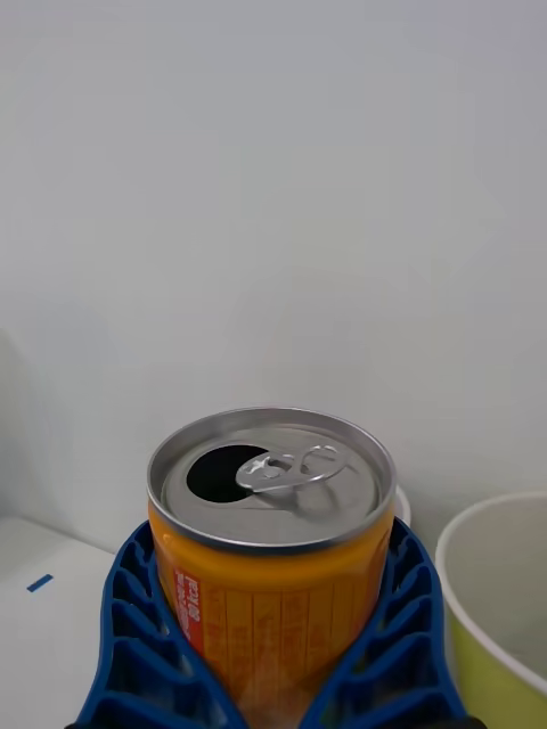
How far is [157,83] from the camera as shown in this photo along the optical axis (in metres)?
0.446

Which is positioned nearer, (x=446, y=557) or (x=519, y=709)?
(x=519, y=709)

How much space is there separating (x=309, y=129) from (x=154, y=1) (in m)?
0.205

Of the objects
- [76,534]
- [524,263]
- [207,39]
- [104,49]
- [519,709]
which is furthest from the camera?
[76,534]

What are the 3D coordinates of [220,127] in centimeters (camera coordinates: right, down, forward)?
(-5.0, -23.0, 42.8)

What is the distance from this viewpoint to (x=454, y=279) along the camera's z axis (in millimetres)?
362

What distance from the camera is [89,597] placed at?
645mm

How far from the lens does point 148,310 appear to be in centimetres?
53.4

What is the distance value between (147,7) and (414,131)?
0.294 meters

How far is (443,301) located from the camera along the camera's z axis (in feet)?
1.211

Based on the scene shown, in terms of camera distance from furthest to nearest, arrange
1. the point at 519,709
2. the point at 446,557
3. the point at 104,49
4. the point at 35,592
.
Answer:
1. the point at 35,592
2. the point at 104,49
3. the point at 446,557
4. the point at 519,709

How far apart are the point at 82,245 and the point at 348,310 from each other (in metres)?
0.355

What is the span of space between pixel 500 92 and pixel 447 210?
0.281ft

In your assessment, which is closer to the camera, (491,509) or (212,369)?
(491,509)

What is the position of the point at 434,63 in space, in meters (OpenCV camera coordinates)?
(0.124, -0.230, 0.336)

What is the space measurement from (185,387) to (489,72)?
416 mm

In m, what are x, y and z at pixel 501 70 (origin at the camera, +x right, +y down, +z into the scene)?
(0.165, -0.213, 0.318)

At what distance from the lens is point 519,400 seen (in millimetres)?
347

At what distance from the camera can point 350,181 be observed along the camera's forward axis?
386 mm

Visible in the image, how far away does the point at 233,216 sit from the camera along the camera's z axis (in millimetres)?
447

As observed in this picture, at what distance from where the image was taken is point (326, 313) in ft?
1.392

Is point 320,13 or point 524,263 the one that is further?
point 320,13

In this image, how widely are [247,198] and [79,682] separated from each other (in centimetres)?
56.7
